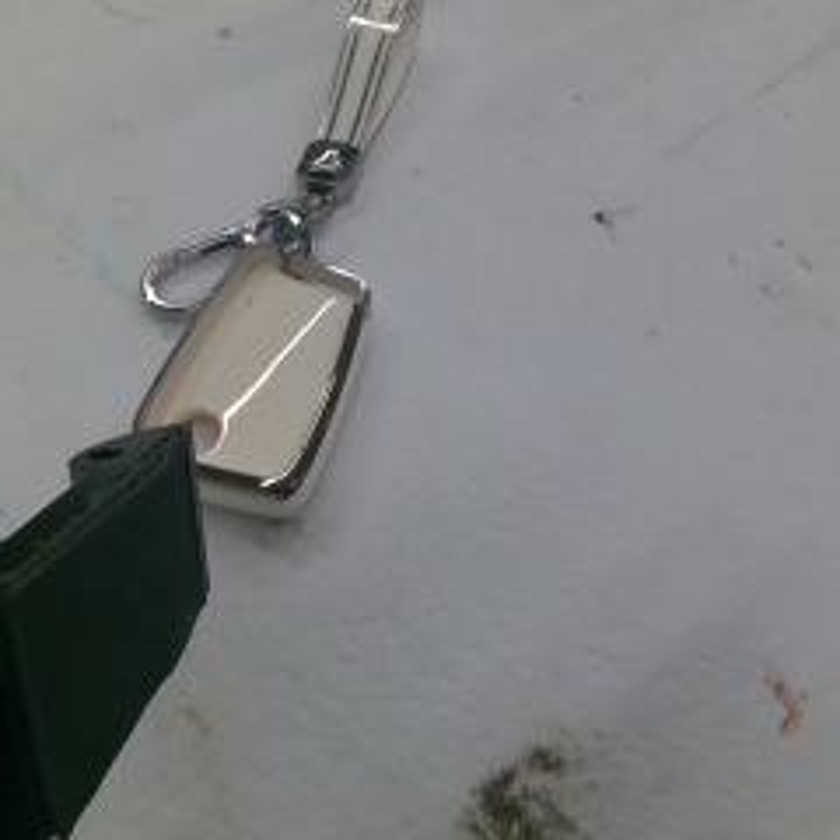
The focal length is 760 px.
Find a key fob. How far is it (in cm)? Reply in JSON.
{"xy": [253, 383], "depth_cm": 17.4}
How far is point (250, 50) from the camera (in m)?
0.263
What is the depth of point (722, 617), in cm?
15.9
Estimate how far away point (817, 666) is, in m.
0.154
